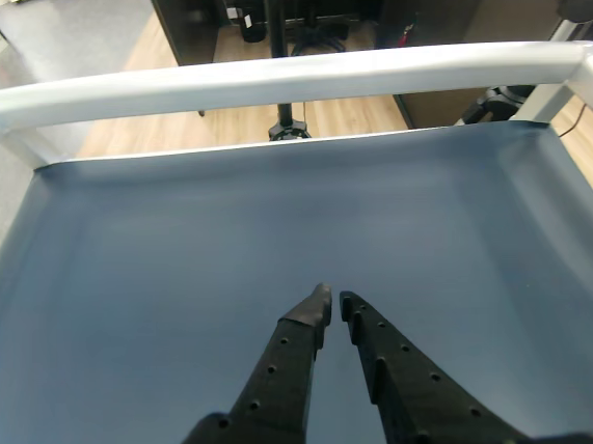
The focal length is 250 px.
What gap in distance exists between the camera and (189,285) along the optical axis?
0.188 metres

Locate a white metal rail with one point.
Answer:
[281, 73]

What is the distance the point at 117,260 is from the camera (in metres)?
0.199

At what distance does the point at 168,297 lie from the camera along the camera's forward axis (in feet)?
0.607

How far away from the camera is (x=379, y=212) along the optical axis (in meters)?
0.208

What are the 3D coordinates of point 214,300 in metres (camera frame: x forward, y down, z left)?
(0.183, 0.056, 0.059)

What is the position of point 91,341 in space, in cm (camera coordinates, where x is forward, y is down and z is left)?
(17.4, 8.2, 14.0)

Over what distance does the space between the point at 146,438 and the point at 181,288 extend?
0.285ft

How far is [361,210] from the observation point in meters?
0.209

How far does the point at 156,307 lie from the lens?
0.183 m

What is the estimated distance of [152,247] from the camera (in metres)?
0.202

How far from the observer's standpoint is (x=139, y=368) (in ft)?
0.546
